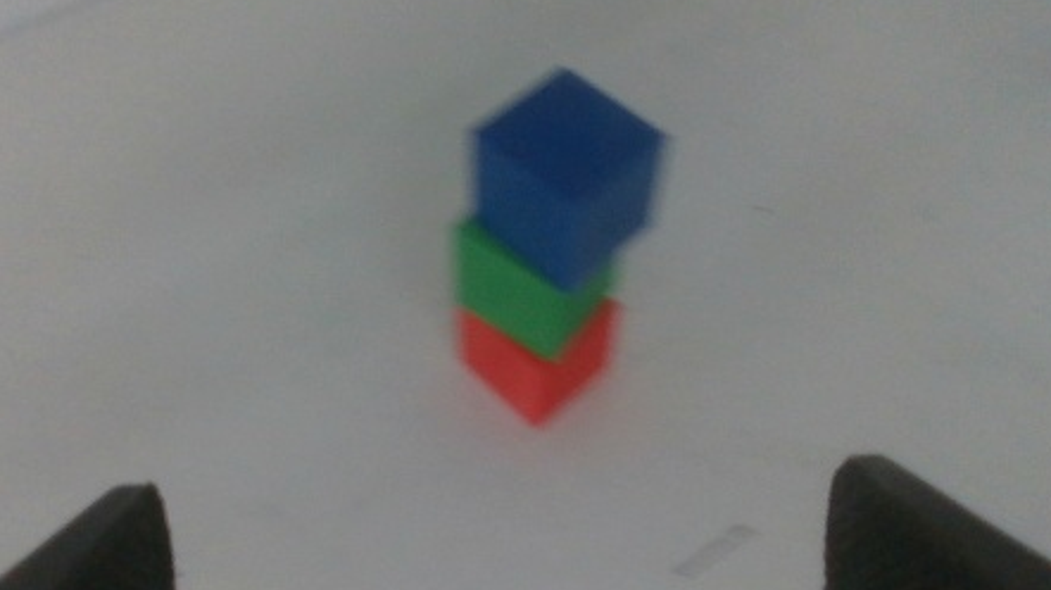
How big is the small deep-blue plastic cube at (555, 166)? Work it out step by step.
Real size ≈ 7.1 cm
Opposite edges: (495, 116), (635, 231)
Apparent size = √((635 - 495)² + (231 - 116)²) = 181 px
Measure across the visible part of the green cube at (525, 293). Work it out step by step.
Real size ≈ 5.9 cm
Opposite edges: (456, 271), (588, 314)
Apparent size = √((588 - 456)² + (314 - 271)²) = 139 px
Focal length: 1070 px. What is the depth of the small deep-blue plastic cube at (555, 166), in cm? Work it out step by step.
Depth = focal length × real size / apparent size = 1070 × 7.1 / 181 = 42.0 cm
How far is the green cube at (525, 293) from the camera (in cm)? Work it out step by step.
Depth = focal length × real size / apparent size = 1070 × 5.9 / 139 = 45.4 cm
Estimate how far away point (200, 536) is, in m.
0.462
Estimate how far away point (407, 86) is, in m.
0.627
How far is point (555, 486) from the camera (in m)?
0.471
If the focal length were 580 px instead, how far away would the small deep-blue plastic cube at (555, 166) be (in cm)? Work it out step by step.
Depth = focal length × real size / apparent size = 580 × 7.1 / 181 = 22.8 cm
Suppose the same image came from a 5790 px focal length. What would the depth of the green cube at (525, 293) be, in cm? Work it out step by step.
Depth = focal length × real size / apparent size = 5790 × 5.9 / 139 = 245.8 cm
